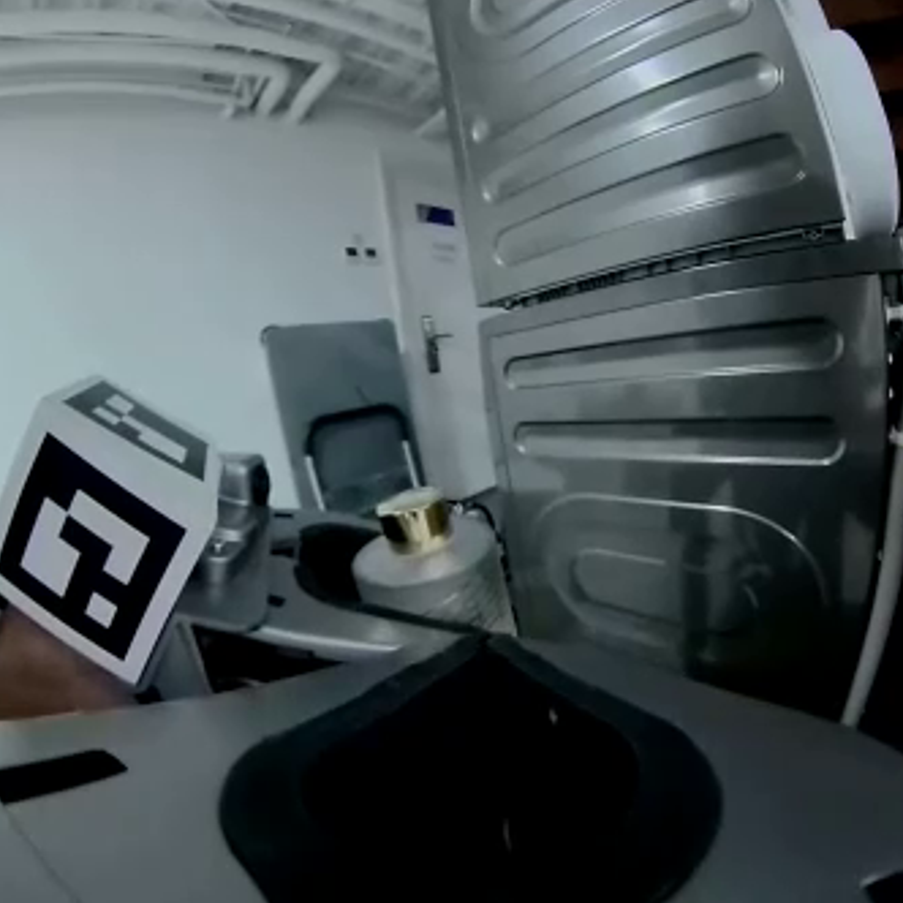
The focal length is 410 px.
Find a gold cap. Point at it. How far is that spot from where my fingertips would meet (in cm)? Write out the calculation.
Where the fingertips would meet: at (454, 630), depth ~ 10.7 cm
Gold cap: at (414, 518), depth ~ 16.2 cm
Ahead = object depth - fingertip depth = 16.2 - 10.7 = 5.5 cm
Right of the fingertips ~ -1.9 cm
Down from the fingertips ~ -2.1 cm
Straight-line distance = sqrt(ahead**2 + right**2 + down**2) = sqrt(5.5**2 + (-1.9)**2 + (-2.1)**2) = 6.2 cm
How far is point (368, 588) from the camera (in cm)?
15.8
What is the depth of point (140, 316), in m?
1.290
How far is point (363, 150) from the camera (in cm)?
193.8
